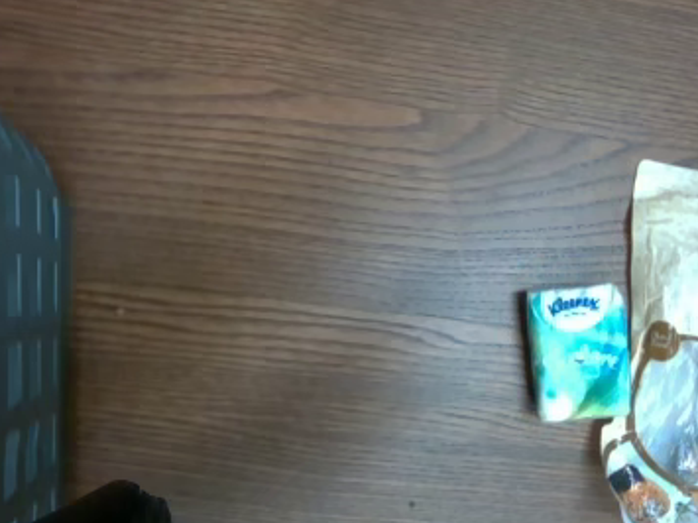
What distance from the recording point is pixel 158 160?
1.268 feet

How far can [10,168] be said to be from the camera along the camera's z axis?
0.29 m

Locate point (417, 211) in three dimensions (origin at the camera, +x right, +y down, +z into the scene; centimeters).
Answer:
(4.2, -3.0, 38.1)

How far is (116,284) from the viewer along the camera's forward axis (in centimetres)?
38.1

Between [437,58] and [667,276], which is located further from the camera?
[437,58]

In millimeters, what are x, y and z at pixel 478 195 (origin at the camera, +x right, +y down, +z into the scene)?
(79, -40, 381)

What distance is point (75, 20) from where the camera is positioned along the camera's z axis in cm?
39.4

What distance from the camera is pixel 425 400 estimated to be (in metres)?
0.37

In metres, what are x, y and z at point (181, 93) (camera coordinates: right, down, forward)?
(-0.093, -0.095, 0.389)

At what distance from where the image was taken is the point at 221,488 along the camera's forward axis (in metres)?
0.37

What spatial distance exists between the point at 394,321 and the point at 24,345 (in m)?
0.18

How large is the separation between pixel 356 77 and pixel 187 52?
96 millimetres

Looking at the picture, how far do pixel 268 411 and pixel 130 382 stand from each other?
0.252 ft

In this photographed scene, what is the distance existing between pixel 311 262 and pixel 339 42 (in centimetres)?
13.1

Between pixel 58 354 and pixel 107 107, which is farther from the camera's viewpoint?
pixel 107 107

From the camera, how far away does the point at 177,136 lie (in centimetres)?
38.7

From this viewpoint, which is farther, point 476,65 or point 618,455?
point 476,65

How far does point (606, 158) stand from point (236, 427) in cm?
27.3

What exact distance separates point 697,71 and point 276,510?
373 mm

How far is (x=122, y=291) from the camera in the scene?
0.38m

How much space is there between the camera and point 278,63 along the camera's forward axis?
390 millimetres
